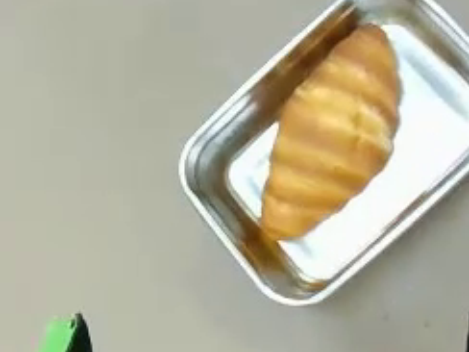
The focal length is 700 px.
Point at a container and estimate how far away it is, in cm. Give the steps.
Location: (458, 106)
Opposite edges: (227, 245), (464, 30)
Apparent span = √((464 - 227)² + (245 - 30)²) = 320 px
Physical span ≈ 19.8 cm
Depth = focal length × physical span / apparent span = 700 × 19.8 / 320 = 43.3 cm
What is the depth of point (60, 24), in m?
0.576
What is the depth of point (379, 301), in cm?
42.0
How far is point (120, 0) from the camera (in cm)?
54.9
